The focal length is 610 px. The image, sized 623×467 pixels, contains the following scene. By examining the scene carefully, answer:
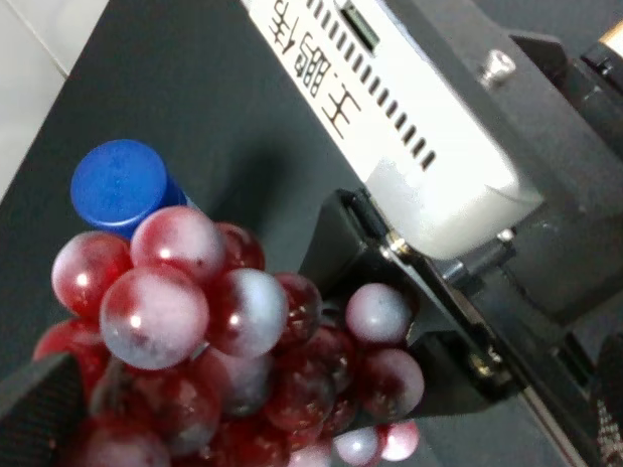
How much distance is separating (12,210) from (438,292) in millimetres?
412

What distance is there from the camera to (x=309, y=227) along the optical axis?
0.45 meters

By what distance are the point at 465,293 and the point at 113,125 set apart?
0.40 metres

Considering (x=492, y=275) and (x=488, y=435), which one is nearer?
(x=492, y=275)

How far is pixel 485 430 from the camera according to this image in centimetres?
41.7

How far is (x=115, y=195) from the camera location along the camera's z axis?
0.956 ft

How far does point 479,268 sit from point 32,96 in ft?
1.47

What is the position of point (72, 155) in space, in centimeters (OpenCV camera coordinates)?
(-19.1, -6.3, 49.3)

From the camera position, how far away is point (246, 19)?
0.52 meters

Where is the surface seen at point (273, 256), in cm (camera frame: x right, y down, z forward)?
(-2.8, 1.7, 44.6)

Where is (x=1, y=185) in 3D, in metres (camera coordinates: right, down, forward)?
(-0.246, -0.038, 0.490)

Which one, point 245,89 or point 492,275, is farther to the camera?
point 245,89

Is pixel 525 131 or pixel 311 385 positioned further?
pixel 311 385

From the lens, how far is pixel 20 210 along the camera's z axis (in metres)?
0.48

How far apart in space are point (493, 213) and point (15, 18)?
0.48 metres

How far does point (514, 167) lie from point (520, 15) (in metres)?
0.44

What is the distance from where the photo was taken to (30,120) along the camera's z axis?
1.643 feet

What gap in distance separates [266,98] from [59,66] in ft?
0.59

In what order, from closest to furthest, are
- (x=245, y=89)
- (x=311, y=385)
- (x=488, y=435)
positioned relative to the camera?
(x=311, y=385) → (x=488, y=435) → (x=245, y=89)

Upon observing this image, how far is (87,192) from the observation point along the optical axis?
0.29 m

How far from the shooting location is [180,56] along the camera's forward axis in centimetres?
51.4

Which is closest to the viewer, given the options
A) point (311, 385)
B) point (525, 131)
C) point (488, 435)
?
point (525, 131)

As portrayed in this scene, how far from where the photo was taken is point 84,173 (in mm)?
298
